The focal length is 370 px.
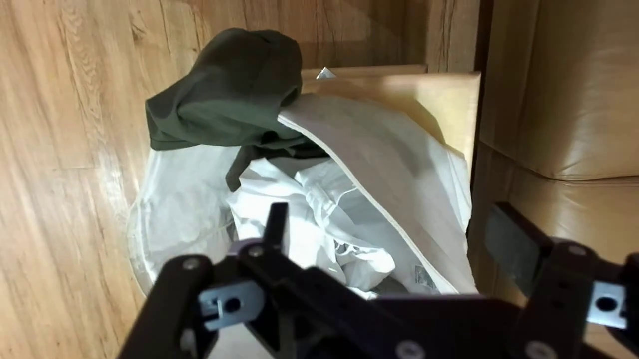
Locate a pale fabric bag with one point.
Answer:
(395, 154)

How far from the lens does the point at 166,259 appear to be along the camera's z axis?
16.28 inches

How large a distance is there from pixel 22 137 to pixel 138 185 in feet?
1.205

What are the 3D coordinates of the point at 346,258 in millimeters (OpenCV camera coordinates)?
(34, 108, 508)

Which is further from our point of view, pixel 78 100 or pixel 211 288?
pixel 78 100

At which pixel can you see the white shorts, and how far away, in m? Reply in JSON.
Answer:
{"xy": [311, 239], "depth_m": 0.504}

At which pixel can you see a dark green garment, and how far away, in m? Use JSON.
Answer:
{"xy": [229, 89], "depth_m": 0.336}

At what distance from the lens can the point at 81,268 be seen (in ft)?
4.237

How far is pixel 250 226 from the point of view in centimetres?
51.3

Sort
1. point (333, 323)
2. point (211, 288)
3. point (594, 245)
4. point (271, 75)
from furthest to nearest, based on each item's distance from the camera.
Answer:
1. point (594, 245)
2. point (271, 75)
3. point (211, 288)
4. point (333, 323)

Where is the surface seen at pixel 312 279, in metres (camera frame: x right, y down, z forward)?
(-0.002, 0.025, 0.094)

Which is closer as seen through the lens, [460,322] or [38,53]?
[460,322]

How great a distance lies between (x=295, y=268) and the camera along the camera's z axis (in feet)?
0.344

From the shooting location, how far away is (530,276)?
129mm

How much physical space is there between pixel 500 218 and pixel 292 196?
0.353 metres

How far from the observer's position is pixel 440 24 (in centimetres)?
103.9

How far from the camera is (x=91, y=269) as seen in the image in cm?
129.3

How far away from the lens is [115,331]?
4.531 ft

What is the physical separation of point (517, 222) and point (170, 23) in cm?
111.8

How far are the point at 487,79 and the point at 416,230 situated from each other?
2.558ft
